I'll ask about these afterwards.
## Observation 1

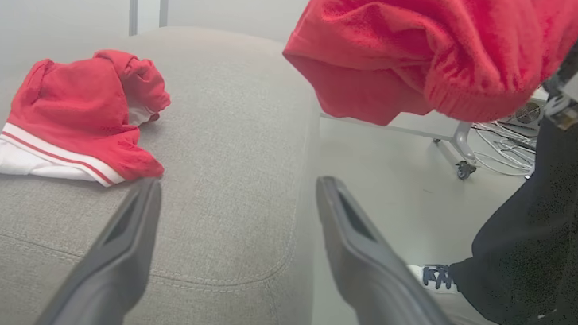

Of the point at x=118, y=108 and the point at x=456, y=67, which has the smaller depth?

The point at x=456, y=67

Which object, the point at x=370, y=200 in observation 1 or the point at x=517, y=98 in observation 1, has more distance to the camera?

The point at x=370, y=200 in observation 1

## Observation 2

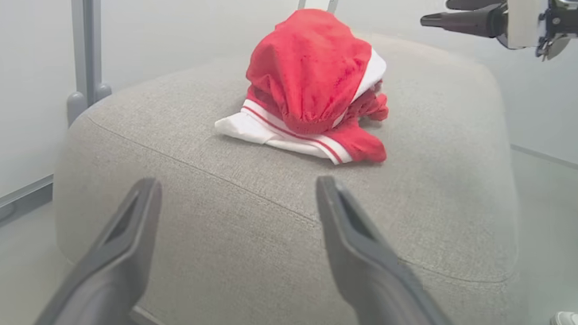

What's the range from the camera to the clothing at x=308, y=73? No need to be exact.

40 centimetres

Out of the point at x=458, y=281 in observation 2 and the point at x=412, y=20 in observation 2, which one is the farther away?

The point at x=412, y=20 in observation 2

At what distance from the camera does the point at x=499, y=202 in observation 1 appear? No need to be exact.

131 centimetres

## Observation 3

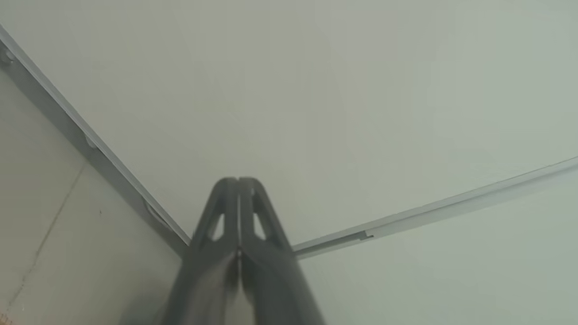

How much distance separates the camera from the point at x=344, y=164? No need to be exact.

86 centimetres

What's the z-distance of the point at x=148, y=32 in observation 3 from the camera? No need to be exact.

63 centimetres

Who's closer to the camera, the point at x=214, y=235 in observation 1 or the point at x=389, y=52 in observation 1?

The point at x=389, y=52 in observation 1

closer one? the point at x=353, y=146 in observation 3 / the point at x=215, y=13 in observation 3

The point at x=215, y=13 in observation 3

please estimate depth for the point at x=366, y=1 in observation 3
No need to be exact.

61 centimetres

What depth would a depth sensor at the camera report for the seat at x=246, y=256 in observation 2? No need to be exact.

38 centimetres

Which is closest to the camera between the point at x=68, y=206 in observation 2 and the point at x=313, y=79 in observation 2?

The point at x=313, y=79 in observation 2

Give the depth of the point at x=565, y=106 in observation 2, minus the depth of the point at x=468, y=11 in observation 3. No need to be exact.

63 centimetres

